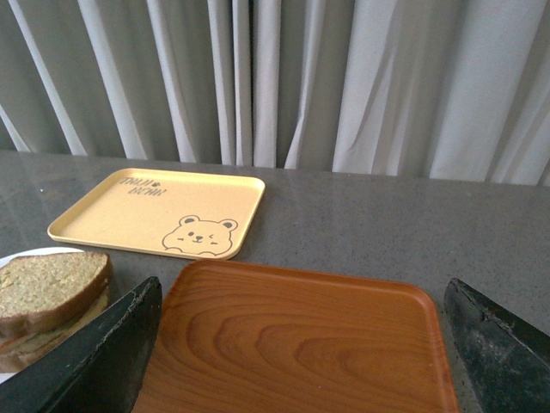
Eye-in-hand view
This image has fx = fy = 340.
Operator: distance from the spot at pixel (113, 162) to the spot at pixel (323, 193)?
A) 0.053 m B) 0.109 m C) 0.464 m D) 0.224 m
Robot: C
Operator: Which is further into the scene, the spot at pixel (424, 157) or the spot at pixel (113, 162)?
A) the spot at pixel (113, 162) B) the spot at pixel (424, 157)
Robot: A
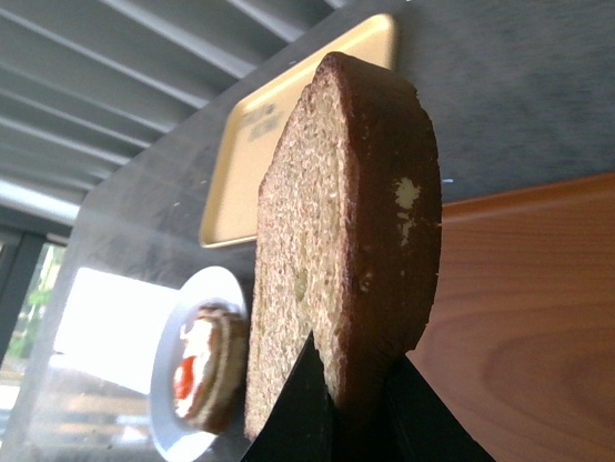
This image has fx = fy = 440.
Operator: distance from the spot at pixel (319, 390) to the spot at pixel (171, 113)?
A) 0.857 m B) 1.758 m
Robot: A
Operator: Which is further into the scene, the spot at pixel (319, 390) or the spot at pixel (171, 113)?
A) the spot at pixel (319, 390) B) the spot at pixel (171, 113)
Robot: B
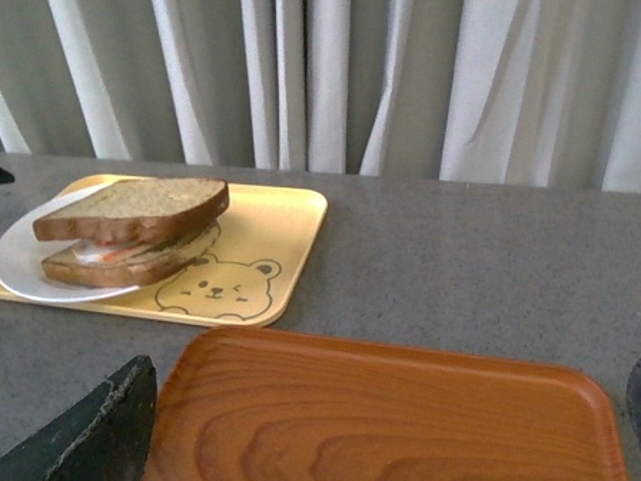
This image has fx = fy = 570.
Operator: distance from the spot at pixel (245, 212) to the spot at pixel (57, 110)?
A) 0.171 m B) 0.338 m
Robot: B
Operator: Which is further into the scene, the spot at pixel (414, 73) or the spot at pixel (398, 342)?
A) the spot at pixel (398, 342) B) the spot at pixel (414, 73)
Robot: B
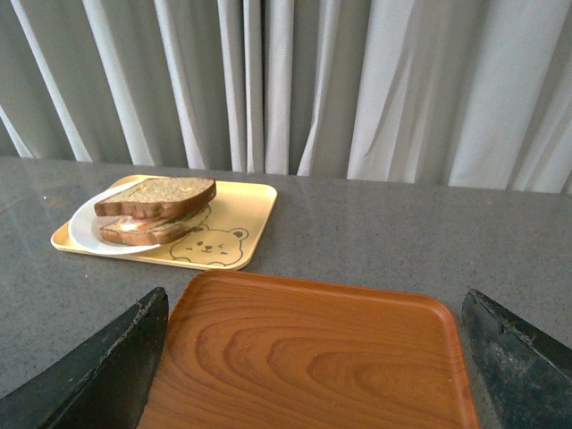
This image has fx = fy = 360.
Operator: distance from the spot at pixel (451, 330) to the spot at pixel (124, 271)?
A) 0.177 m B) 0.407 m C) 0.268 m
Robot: B
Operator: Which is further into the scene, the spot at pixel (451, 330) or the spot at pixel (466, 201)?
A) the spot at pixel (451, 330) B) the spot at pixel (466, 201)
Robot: B
